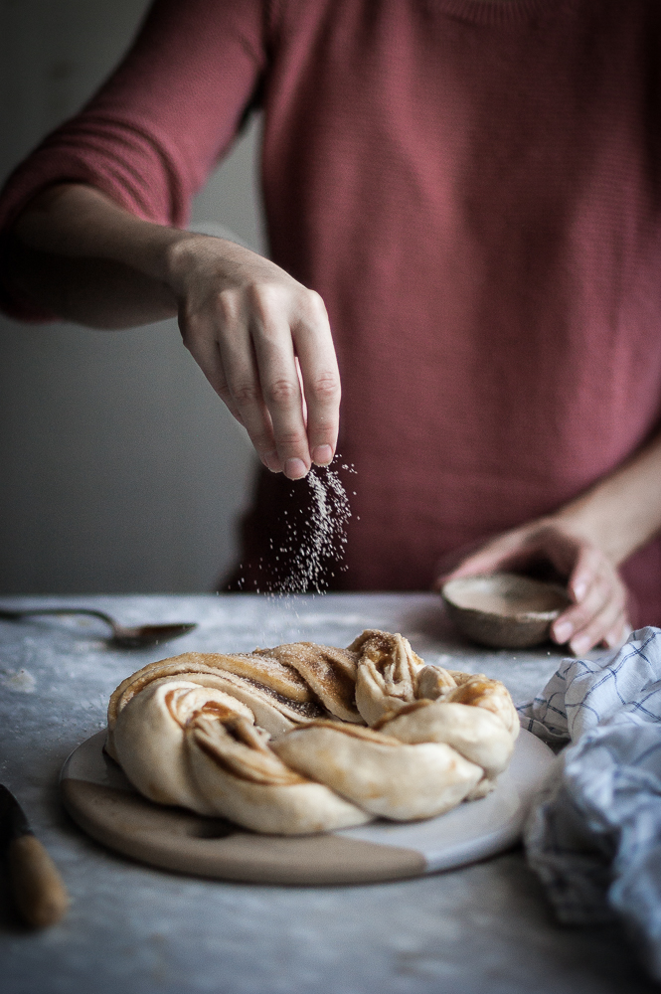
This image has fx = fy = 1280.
| depth reading for the small wooden bowl @ 504,608 | 1.10 m. |
| the baked pastry crust depth (from camera) | 0.71 m. |
| the round serving board vs the surface at 108,239 farther | The surface at 108,239. |
| foreground pick, the surface at 245,301 vs the surface at 606,310 | The surface at 245,301. |
| the small wooden bowl @ 504,608 to the baked pastry crust @ 312,734 straight line | 0.42 m. |
| the surface at 389,768 range from camera | 0.69 m. |
